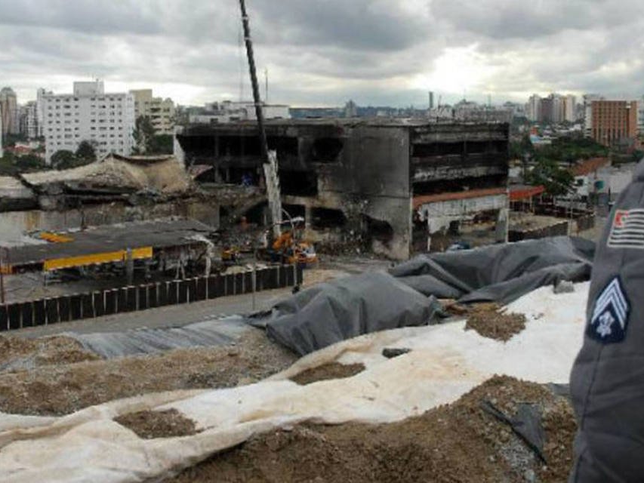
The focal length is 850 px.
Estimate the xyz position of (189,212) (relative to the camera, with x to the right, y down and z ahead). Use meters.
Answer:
(-6.33, -1.39, 40.87)

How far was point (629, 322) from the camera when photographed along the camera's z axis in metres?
1.45

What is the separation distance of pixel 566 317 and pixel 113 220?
3146 cm

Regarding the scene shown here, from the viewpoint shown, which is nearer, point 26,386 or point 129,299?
point 26,386

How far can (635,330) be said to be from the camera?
1.46 meters

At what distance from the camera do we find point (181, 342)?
35.3 feet

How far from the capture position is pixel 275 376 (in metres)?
8.62

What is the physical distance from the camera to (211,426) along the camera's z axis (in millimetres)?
6630

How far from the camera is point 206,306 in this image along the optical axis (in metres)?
26.2

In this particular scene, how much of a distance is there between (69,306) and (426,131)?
2267cm

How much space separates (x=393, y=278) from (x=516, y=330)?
2422 millimetres

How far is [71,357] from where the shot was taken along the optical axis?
9.83m

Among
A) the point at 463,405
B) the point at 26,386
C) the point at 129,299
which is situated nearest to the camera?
the point at 463,405

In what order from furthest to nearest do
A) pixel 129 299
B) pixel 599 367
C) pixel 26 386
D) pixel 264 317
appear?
pixel 129 299 > pixel 264 317 > pixel 26 386 > pixel 599 367

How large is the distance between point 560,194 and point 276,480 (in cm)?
5970

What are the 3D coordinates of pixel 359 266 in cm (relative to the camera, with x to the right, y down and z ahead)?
(172, 115, 3860)

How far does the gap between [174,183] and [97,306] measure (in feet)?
64.1

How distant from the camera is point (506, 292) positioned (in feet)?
35.6

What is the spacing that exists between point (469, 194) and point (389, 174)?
5641 millimetres

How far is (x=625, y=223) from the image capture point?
58.3 inches

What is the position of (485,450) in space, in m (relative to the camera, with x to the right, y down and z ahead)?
(1.21, 1.54, 6.24)

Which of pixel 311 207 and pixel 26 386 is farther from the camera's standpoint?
pixel 311 207

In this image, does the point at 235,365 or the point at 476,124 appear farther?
the point at 476,124
